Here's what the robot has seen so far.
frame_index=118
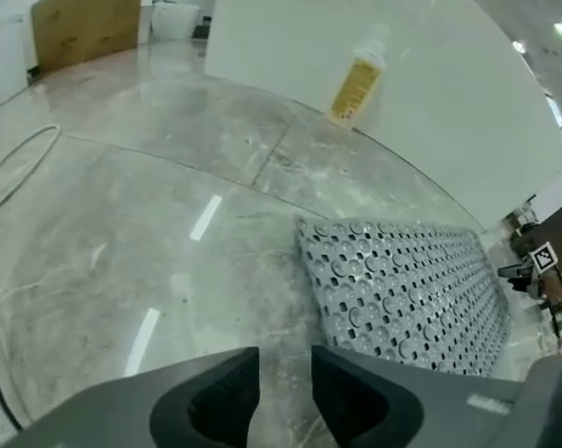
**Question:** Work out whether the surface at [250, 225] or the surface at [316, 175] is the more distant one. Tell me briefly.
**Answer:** That would be the surface at [316, 175].

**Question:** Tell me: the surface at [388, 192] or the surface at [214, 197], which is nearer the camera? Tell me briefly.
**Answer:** The surface at [214, 197] is nearer.

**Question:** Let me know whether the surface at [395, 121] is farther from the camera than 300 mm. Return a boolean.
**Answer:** true

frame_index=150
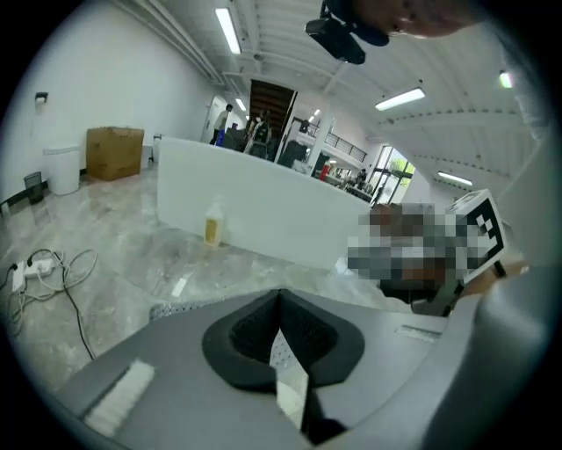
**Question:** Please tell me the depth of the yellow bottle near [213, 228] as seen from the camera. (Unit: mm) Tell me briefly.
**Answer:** I'd say 724 mm.

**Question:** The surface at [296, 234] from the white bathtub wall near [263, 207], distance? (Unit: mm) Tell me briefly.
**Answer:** roughly 274 mm

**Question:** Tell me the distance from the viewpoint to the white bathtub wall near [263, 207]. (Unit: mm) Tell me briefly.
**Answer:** Looks like 754 mm.

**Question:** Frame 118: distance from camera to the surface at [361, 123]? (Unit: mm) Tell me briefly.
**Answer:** Somewhere near 565 mm.

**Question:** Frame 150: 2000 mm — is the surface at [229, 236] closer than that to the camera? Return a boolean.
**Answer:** true

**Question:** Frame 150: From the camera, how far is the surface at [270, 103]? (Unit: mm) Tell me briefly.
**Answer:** The depth is 3108 mm.

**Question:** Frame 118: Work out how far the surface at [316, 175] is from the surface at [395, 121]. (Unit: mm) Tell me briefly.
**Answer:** Looks like 452 mm.

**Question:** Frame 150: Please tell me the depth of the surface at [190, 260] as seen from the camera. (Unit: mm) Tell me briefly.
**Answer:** Maybe 639 mm.

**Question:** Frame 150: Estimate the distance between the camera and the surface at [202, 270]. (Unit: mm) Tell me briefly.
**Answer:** About 614 mm.

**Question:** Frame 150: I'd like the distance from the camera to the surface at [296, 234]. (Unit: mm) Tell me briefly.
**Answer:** The depth is 841 mm.

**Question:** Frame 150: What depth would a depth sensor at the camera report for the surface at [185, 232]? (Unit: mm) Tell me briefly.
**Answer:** The surface at [185, 232] sits about 799 mm away.

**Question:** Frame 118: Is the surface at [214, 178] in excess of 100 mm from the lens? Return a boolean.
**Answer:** true

